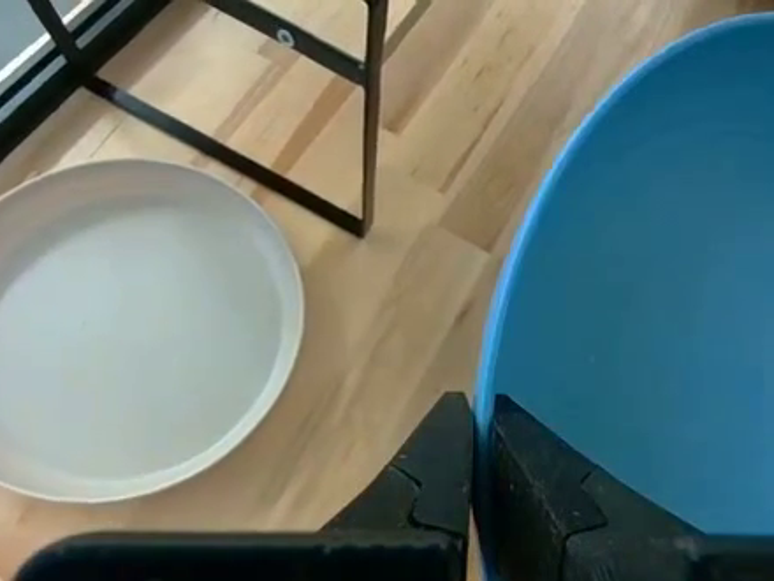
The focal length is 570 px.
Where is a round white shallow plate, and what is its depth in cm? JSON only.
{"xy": [111, 316], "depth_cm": 30.8}
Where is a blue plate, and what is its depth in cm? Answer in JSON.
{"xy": [736, 335], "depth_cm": 14.8}
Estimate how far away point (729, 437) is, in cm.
14.9
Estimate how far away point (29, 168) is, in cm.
33.1
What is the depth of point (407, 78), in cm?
39.5
